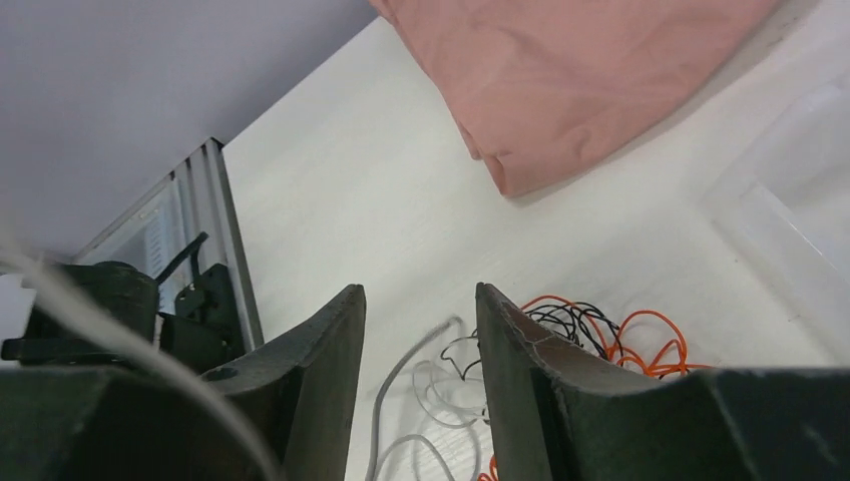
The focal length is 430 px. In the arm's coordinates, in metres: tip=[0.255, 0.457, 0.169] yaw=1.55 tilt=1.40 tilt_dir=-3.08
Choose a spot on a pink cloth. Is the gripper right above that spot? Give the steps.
Pink cloth: at (558, 74)
Where the gripper would land: (527, 372)
Offset right in the picture ≈ 0.057 m
Offset up in the picture ≈ 0.211 m
Picture right, in the arm's axes = (cos(yaw), sin(yaw)) = (cos(1.55), sin(1.55)) = (0.021, 1.000)
Picture up, in the arm's axes = (-sin(yaw), cos(yaw)) = (-1.000, 0.021)
Move = offset right × picture right + offset up × picture up = 0.057 × (0.021, 1.000) + 0.211 × (-1.000, 0.021) = (-0.210, 0.061) m
Target = tip + move = (0.255, 0.457) + (-0.210, 0.061) = (0.045, 0.518) m
Distance to move = √((-0.210)² + 0.061²) = 0.219 m
Lined up (within 0.02 m)? 0.219 ≥ 0.02, so no
